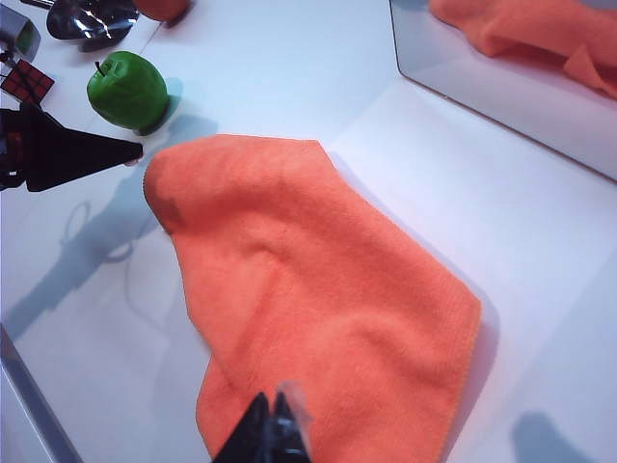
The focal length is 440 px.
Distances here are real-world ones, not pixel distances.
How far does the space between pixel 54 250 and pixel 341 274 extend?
1.267 ft

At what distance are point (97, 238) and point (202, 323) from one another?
226mm

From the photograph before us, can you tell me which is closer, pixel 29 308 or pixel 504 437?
pixel 504 437

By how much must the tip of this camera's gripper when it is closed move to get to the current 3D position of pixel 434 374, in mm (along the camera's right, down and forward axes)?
(68, 34, 120)

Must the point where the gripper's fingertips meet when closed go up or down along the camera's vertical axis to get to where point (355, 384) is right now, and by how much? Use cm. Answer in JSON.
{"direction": "down", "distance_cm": 4.7}

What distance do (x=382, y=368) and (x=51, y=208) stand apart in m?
0.483

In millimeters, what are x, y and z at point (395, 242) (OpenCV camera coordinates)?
(45, 7, 243)

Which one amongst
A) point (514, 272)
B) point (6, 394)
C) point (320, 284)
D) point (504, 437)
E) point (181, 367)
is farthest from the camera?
point (6, 394)

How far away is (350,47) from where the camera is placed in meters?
0.388

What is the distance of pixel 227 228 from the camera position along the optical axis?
333mm

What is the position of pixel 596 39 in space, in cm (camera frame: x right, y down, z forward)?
(12.1, -8.2, 18.8)

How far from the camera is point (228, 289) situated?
0.309 meters

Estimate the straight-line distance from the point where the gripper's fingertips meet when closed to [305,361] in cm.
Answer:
17.2

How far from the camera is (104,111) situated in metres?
0.465

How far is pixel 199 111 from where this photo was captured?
0.470 m

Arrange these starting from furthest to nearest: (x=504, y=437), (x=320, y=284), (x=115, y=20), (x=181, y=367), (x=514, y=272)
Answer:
1. (x=115, y=20)
2. (x=181, y=367)
3. (x=320, y=284)
4. (x=514, y=272)
5. (x=504, y=437)

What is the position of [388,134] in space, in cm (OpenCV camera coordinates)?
(5.5, -7.0, 32.3)

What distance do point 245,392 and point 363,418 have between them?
0.251 ft

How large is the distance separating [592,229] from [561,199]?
0.076ft

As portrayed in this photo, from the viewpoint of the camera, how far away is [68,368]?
1.297 feet

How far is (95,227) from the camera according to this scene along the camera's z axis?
18.65 inches

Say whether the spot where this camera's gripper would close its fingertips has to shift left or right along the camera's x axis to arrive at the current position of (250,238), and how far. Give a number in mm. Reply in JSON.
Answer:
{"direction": "left", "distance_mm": 37}

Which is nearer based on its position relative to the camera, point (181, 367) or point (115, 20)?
point (181, 367)

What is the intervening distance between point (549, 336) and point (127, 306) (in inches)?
13.05

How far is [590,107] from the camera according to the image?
0.715ft

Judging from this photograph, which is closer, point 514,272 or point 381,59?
point 514,272

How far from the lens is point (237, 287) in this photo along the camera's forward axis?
1.004ft
